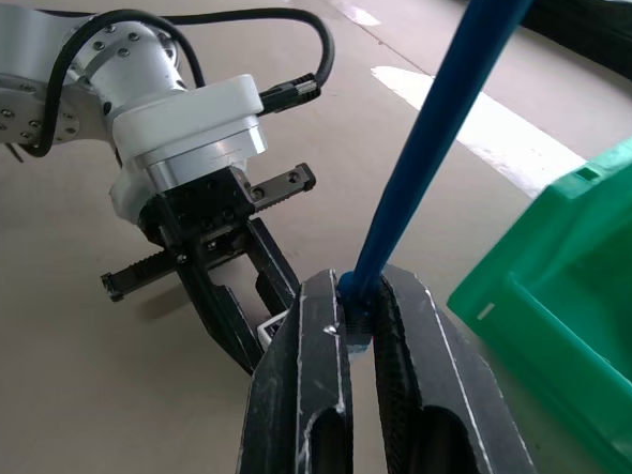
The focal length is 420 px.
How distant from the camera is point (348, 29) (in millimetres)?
440

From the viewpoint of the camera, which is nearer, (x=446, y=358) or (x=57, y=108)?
(x=446, y=358)

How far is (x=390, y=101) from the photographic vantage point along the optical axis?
0.35 m

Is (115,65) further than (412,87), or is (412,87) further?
(412,87)

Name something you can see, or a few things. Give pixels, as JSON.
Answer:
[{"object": "blue cable", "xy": [438, 153]}]

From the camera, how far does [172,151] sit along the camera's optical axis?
6.36 inches

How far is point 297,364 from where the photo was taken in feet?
0.21

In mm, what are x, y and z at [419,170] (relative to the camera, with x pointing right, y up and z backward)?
(15, 10, -63)

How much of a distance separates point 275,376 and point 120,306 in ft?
0.61

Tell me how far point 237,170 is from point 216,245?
0.04m

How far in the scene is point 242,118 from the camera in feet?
0.56

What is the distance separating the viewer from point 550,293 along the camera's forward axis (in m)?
0.23

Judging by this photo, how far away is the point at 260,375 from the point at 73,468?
160 millimetres

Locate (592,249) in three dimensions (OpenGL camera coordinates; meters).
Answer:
(0.166, -0.008, -0.251)

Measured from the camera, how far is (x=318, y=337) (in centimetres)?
6.9

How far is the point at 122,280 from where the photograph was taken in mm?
193

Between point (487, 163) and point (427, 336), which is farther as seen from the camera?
point (487, 163)

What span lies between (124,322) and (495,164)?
0.27 meters
